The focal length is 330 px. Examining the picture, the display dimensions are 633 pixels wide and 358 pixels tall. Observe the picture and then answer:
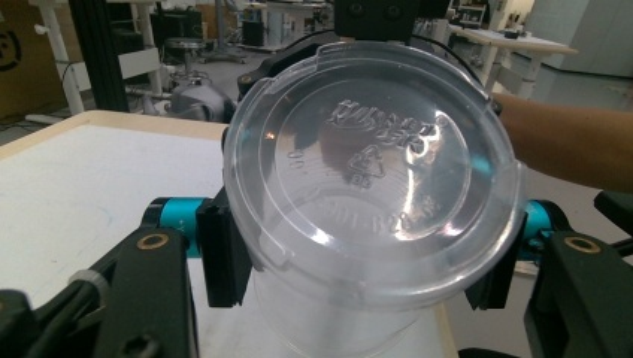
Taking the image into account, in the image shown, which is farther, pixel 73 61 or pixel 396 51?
pixel 73 61

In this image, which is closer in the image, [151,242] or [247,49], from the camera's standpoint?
[151,242]

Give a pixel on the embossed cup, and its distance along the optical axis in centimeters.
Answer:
[373, 163], 8.1 centimeters

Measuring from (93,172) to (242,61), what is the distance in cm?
367.4

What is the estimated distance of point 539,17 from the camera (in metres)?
3.98

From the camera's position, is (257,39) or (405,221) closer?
(405,221)

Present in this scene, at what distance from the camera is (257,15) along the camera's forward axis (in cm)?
407.4

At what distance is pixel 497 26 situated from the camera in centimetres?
265.9

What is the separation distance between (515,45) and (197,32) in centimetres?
250.8

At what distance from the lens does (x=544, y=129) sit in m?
0.28

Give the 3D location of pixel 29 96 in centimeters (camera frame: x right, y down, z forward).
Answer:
(-175.8, -50.7, 196.5)

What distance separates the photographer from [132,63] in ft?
7.05

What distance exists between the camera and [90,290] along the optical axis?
6.3 centimetres

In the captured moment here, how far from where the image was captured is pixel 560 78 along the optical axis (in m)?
3.94

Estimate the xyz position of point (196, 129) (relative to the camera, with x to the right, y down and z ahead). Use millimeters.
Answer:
(-209, -87, 563)

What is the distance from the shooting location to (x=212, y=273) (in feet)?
0.28

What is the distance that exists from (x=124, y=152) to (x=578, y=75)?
5.27 meters
